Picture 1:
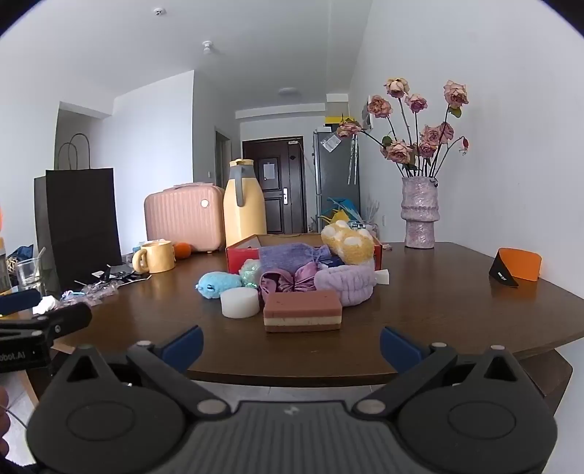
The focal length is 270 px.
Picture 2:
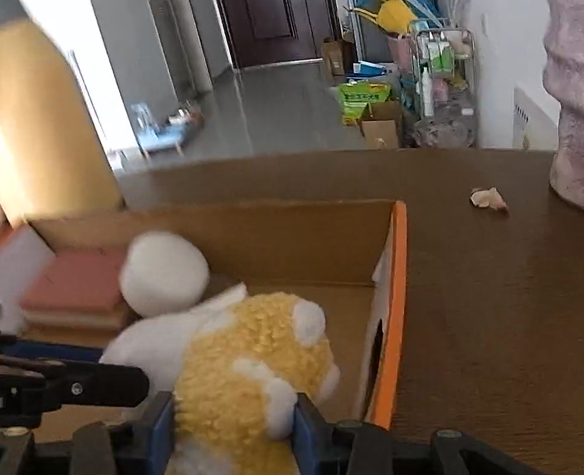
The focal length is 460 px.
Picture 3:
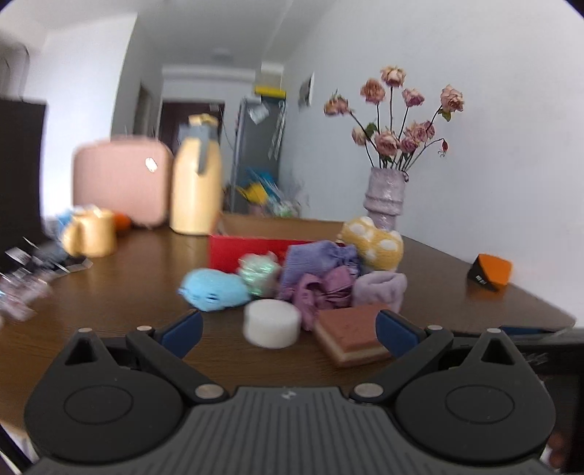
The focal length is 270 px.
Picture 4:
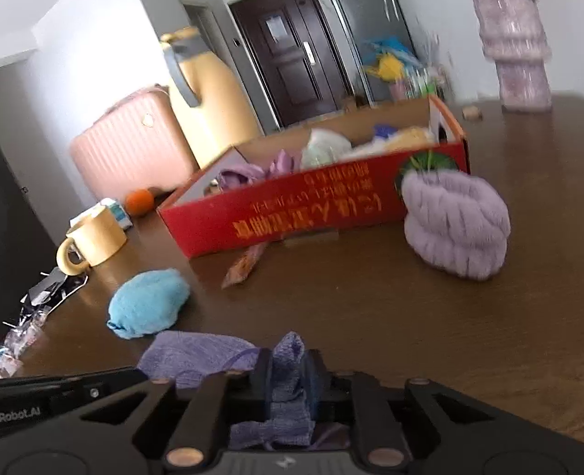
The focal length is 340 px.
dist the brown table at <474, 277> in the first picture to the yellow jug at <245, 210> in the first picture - 67.4 centimetres.
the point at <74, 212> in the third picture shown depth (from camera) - 46.8 centimetres.
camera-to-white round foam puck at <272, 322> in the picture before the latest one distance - 27.3 centimetres.
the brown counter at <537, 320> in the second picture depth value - 27.3 centimetres.
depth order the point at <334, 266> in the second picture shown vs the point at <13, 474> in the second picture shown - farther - The point at <334, 266> in the second picture shown.
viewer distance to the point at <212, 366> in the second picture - 14.8 centimetres.
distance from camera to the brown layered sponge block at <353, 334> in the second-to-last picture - 25.7 centimetres.
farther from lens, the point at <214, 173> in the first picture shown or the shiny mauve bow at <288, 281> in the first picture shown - The point at <214, 173> in the first picture shown.
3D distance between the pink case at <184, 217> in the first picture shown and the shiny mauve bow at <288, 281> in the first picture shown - 61.4 centimetres.
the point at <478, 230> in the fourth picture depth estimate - 19.2 centimetres.
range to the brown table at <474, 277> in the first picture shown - 50.3 centimetres.
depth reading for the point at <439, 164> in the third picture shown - 86.4 centimetres.
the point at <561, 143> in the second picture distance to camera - 37.9 centimetres.
